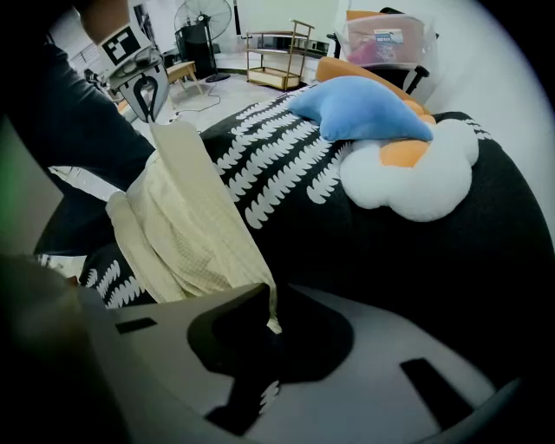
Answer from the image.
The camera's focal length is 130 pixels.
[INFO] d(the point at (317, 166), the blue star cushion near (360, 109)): 148 millimetres.
